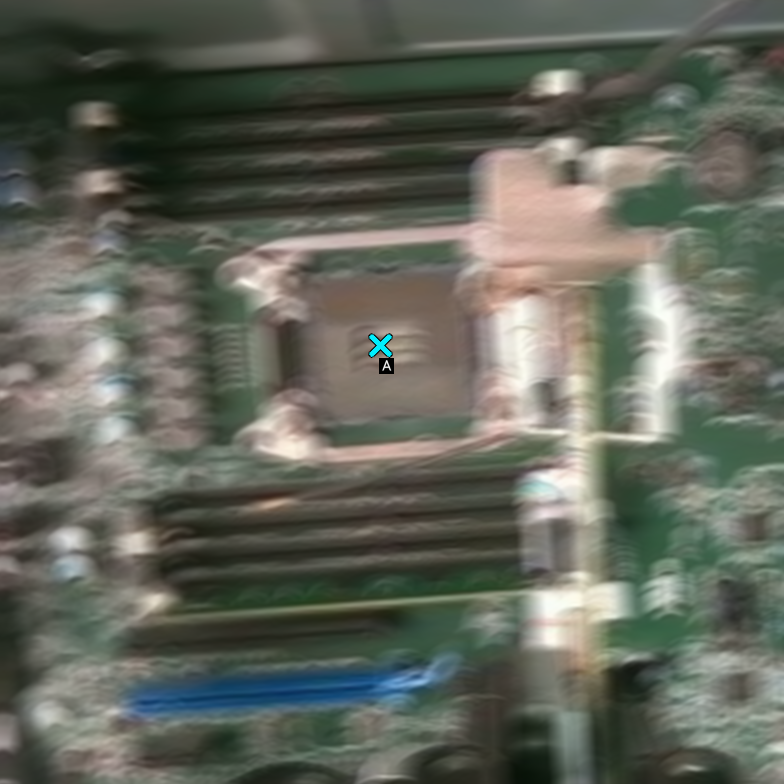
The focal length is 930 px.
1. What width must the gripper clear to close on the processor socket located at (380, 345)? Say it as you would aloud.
Six centimetres
